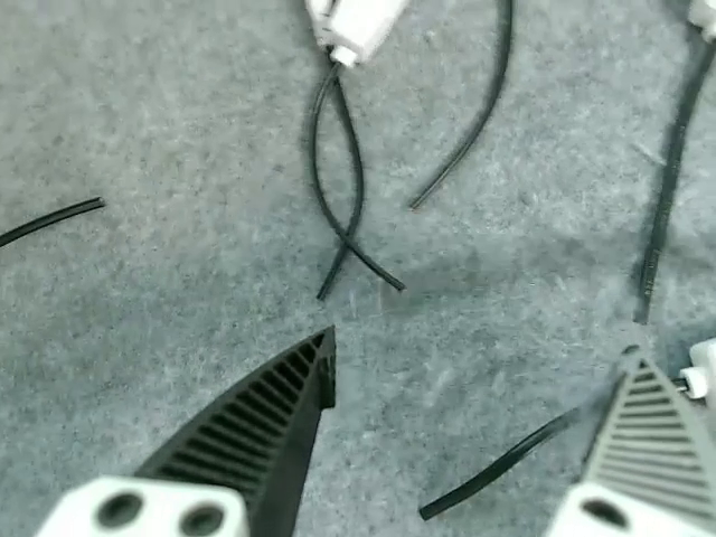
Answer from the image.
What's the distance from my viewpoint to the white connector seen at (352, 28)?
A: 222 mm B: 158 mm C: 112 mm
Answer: A: 222 mm
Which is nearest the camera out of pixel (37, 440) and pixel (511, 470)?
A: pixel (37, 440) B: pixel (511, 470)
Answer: B: pixel (511, 470)
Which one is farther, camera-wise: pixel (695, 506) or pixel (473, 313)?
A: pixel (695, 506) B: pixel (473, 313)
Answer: B: pixel (473, 313)
